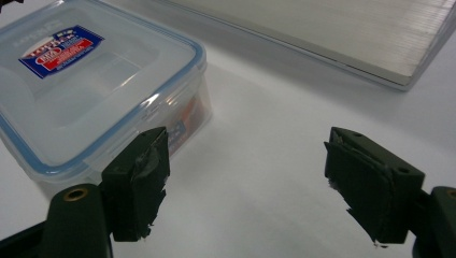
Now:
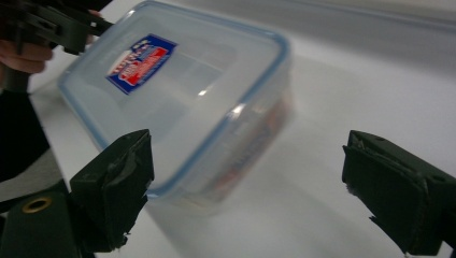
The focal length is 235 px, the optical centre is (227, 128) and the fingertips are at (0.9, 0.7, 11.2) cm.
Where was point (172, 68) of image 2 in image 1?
[94, 60]
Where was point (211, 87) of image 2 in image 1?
[128, 80]
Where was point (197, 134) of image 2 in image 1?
[109, 120]
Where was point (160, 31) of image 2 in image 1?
[88, 24]
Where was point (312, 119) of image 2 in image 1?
[225, 122]
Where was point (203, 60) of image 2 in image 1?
[125, 57]
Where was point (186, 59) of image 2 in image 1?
[109, 54]
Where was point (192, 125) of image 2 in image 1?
[105, 112]
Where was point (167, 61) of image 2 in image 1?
[90, 52]
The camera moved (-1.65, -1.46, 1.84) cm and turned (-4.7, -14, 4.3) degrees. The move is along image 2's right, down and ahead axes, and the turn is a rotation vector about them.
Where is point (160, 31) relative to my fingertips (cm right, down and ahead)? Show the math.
Match in image 1: (88, 24)
Lens distortion: small, but the point shifts too little to triangulate reliably
Depth ≈ 19.9 cm
Right of the camera = (x - centre x) * depth / focal length = (160 - 227) * 19.9 / 235 = -5.7 cm
Down from the camera = (y - centre y) * depth / focal length = (31 - 128) * 19.9 / 235 = -8.2 cm
From the fingertips = (right, down, depth) - fingertips = (-5.7, -8.2, 19.9) - (0.9, 0.7, 11.2) = (-6.6, -8.9, 8.7) cm
If I closed now, would that point be between the fingertips? no
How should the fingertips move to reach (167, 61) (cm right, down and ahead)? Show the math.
Match in image 1: (90, 52)
Lens distortion: small, but the point shifts too little to triangulate reliably
Depth ≈ 17.8 cm
Right of the camera = (x - centre x) * depth / focal length = (167 - 227) * 17.8 / 235 = -4.5 cm
Down from the camera = (y - centre y) * depth / focal length = (61 - 128) * 17.8 / 235 = -5.1 cm
From the fingertips = (right, down, depth) - fingertips = (-4.5, -5.1, 17.8) - (0.9, 0.7, 11.2) = (-5.4, -5.8, 6.6) cm
If I closed now, would that point be between the fingertips? no
